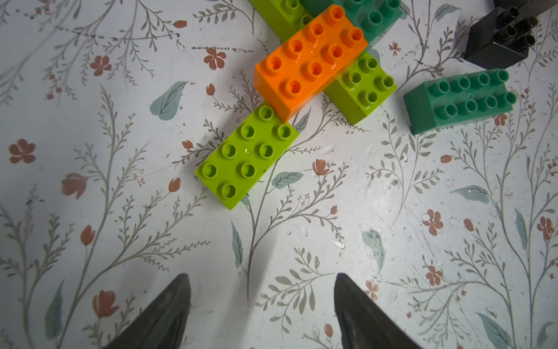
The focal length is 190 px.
**Grasp planning: width of the lime green lego brick seen at 233,169 in metres?**
0.032 metres.

**Is the orange brick seen at 295,73 small enough across to fit a 0.02 metres opening? (yes/no)**
No.

**At what distance from the camera does the lime green lego brick seen at 233,169 appear in metres?**
0.126 metres.

**Estimate the physical length of the lime green lego brick seen at 233,169 from the picture. I need it in metres.**
0.063 metres.

**camera to the orange brick seen at 295,73 distance pls
I need it in metres.**
0.119 metres.

**how far is the orange brick seen at 295,73 from the lime green lego brick seen at 233,169 in real life
I need it in metres.**
0.067 metres.

